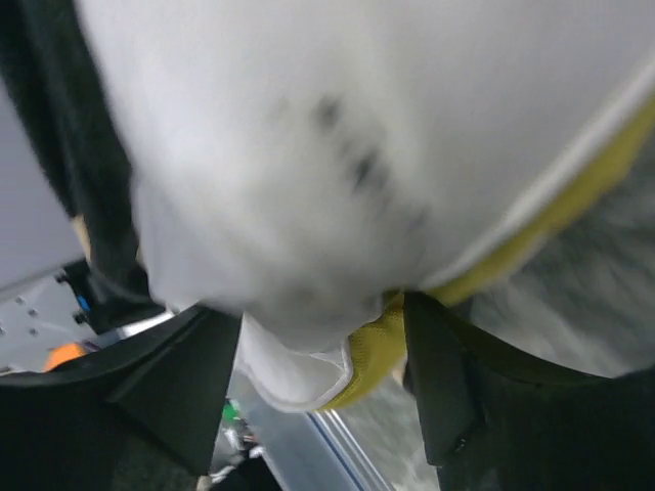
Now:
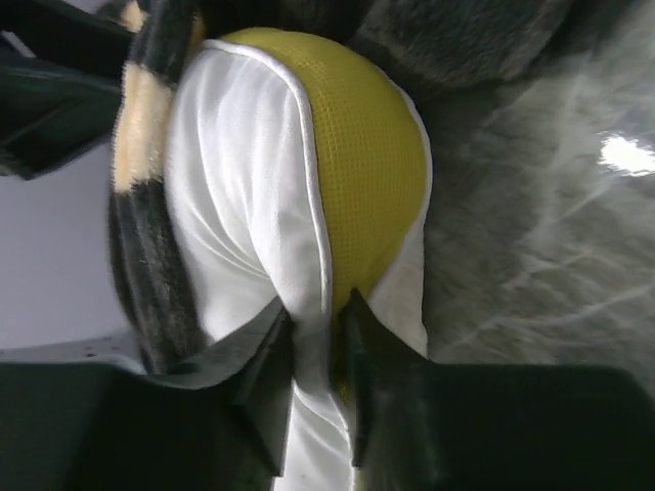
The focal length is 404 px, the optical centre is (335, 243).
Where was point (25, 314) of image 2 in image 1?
out of view
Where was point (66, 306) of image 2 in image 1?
out of view
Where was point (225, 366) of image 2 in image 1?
on the gripper
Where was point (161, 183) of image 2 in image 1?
out of view
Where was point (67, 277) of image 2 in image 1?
out of view
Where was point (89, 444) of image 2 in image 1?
on the gripper
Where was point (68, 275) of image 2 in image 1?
out of view
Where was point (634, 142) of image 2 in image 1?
out of view
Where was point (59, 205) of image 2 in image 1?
out of view
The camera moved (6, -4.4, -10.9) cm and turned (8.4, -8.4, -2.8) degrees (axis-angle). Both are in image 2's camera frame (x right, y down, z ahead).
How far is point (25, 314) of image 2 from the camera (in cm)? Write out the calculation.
Same point in image 1: out of view, so can't triangulate
Depth ≈ 70.1 cm
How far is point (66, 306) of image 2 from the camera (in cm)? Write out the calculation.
Same point in image 1: out of view, so can't triangulate
Depth ≈ 74.6 cm
